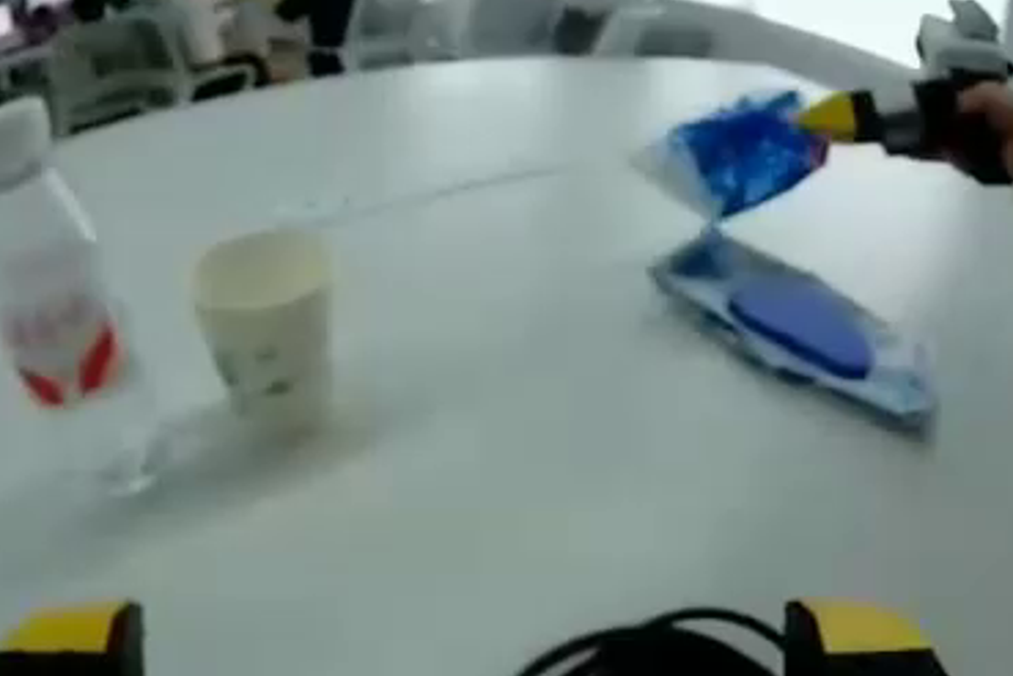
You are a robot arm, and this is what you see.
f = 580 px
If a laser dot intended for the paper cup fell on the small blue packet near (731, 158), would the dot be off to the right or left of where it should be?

Right.

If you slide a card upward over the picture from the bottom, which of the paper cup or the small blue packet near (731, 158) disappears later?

The small blue packet.

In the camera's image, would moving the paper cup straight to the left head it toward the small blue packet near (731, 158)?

No.

